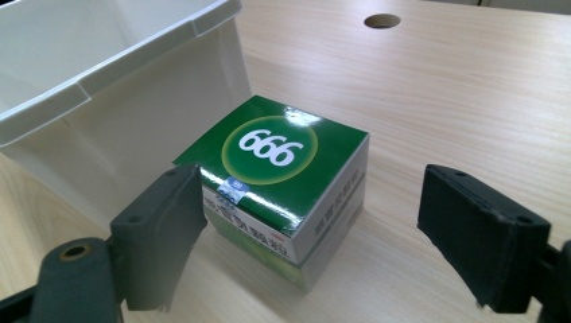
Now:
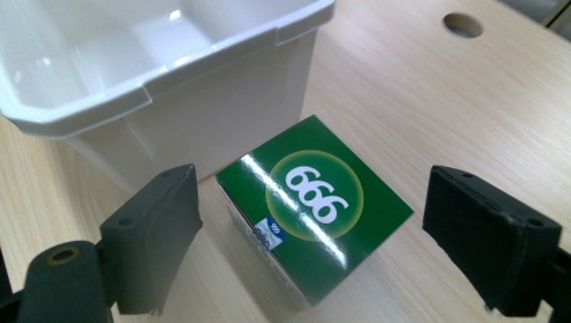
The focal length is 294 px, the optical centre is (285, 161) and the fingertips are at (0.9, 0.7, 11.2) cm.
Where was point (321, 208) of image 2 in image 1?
[278, 155]
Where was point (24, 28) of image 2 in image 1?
out of view
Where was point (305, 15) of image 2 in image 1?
[213, 7]
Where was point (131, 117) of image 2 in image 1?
[75, 120]
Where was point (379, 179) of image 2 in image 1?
[329, 121]
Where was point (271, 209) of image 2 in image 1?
[230, 171]
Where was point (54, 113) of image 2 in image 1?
out of view
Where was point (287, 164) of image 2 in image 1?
[238, 134]
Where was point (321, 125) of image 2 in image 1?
[266, 100]
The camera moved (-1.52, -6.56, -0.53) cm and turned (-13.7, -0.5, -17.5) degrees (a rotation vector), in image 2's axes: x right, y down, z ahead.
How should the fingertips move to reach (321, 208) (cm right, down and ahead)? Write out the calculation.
In image 1: (278, 155)
Lens distortion: small
With the camera's turn undone = (278, 155) rotated by (13.7, 0.5, 17.5) degrees = (293, 83)
Shift in y = 83 - 208 = -125 px
Pixels from centre = 83 - 161 = -78 px
Depth = (focal length × move down - pixels from centre × move ahead) / shift = (294 × (-6.56) - (-78) × (-0.53)) / (-125) = (-1928.64 - 41.34) / (-125) = -1969.98 / (-125) = 15.8 cm
Right of the camera = (x - centre x) × depth / focal length = (321 - 285) × 15.8 / 294 = 1.9 cm
Down from the camera = (y - centre y) × depth / focal length = (208 - 161) × 15.8 / 294 = 2.5 cm
From the fingertips = (right, down, depth) - fingertips = (1.9, 2.5, 15.8) - (0.9, 0.7, 11.2) = (1.0, 1.8, 4.6) cm
Would the fingertips close on that exact spot? no
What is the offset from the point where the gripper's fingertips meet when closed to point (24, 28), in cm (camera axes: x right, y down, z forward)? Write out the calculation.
In image 1: out of view, so can't triangulate
Depth ≈ 22.7 cm
Right of the camera ≈ -20.3 cm
Down from the camera ≈ -10.3 cm
From the fingertips = (right, down, depth) - fingertips = (-20.3, -10.3, 22.7) - (0.9, 0.7, 11.2) = (-21.2, -11.0, 11.5) cm
Would the fingertips close on that exact spot? no
